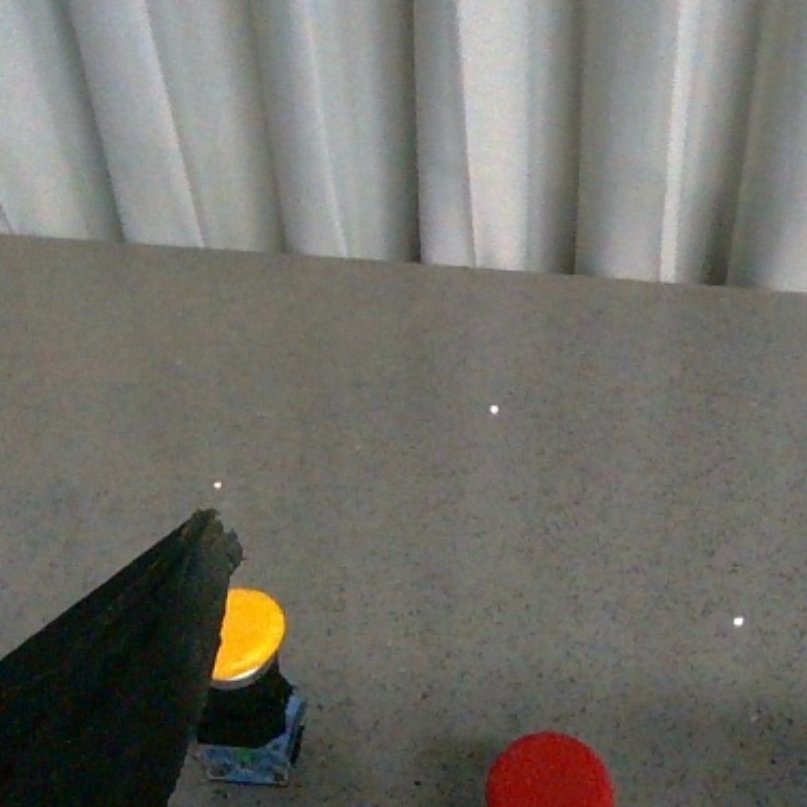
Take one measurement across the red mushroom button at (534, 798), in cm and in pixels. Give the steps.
Physical size ≈ 3.9 cm
Opposite edges: (486, 798), (614, 798)
Size in the image = 614 - 486 = 128 px
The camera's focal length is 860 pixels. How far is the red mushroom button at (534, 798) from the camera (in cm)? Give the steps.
Depth = focal length · physical size / size in the image = 860 · 3.9 / 128 = 26.2 cm
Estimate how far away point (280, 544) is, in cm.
44.9
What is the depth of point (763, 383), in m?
0.582
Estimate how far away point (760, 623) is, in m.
0.398
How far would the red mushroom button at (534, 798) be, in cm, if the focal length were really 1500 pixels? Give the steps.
Depth = focal length · physical size / size in the image = 1500 · 3.9 / 128 = 45.7 cm
